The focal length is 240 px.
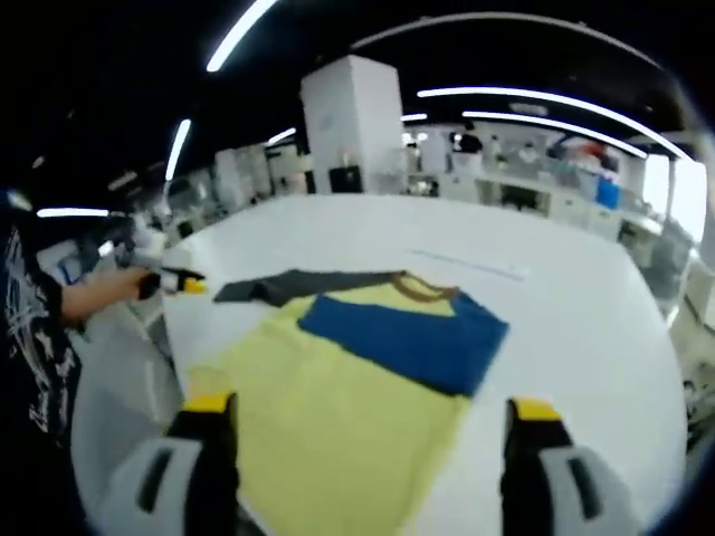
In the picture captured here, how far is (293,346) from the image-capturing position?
336mm

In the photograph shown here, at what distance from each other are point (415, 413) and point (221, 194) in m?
6.371

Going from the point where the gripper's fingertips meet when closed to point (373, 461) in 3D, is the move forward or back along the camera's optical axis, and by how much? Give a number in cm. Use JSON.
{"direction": "forward", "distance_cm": 5.7}

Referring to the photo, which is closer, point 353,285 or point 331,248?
point 353,285

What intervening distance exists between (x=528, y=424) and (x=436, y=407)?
0.177 meters

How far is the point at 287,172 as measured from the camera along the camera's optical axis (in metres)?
5.643

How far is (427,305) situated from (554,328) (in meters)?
0.227

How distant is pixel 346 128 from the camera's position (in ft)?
7.906

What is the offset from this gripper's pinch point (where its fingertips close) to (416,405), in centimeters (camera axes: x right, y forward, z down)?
(4.4, 10.6, 7.3)

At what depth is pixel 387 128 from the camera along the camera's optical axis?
2635mm

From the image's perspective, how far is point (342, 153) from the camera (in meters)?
2.532

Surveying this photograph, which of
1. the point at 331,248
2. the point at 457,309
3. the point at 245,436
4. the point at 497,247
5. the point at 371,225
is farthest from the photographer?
the point at 371,225

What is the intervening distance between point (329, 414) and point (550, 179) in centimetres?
474.0

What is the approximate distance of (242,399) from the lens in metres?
0.257

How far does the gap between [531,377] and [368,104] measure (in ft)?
10.484

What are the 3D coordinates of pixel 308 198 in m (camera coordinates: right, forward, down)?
(-0.409, 1.554, -0.658)

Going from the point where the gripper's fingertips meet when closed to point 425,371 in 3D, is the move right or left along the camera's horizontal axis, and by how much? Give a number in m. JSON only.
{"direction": "right", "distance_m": 0.061}

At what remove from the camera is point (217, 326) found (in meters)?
0.401

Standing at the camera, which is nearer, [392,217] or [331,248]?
[331,248]

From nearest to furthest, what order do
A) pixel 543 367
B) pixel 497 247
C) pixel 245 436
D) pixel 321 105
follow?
pixel 245 436
pixel 543 367
pixel 497 247
pixel 321 105

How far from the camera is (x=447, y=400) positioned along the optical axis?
0.231 meters

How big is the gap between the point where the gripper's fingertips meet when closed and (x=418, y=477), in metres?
0.130

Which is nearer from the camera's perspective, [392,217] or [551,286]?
[551,286]

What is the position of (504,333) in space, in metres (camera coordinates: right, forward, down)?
(0.204, 0.300, 0.064)

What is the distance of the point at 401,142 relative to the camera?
2.896 metres

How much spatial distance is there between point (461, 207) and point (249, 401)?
1022 mm

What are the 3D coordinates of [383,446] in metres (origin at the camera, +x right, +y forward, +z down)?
(0.018, 0.199, 0.157)
